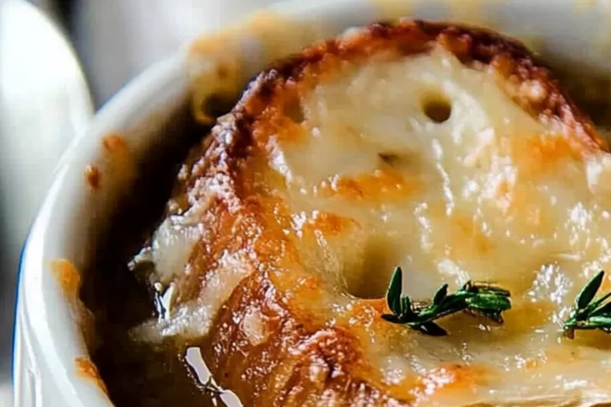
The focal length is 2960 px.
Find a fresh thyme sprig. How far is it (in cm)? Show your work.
Position in the image: (443, 305)
Edge pixels: (388, 307), (509, 302)
Size in pixels = sqrt((509 - 388)**2 + (307 - 302)**2) = 121 px
Physical size ~ 1.4 cm
Distance from the camera = focal length * physical size / size in pixels = 2960 * 1.4 / 121 = 34.2 cm
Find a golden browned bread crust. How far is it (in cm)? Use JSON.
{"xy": [342, 361], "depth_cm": 33.3}
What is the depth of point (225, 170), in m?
0.355
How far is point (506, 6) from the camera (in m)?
0.387
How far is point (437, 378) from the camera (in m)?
0.334
